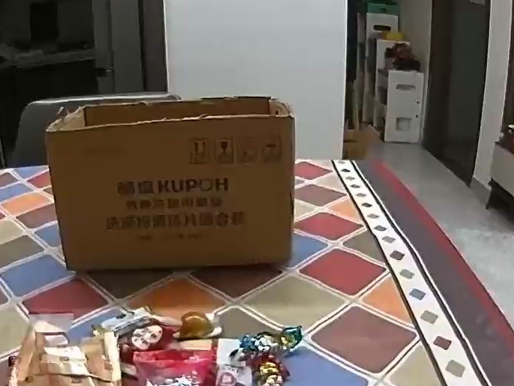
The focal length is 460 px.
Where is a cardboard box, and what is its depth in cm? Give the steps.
Pixel: (154, 185)
Edge pixels: (52, 190), (293, 178)
Size in pixels = sqrt((293 - 52)^2 + (190 - 178)^2) = 241 px
Physical size ≈ 22.5 cm
Depth = focal length * physical size / size in pixels = 460 * 22.5 / 241 = 42.9 cm
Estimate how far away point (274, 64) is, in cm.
140.4
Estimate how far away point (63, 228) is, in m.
0.430
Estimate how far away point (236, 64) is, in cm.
140.6
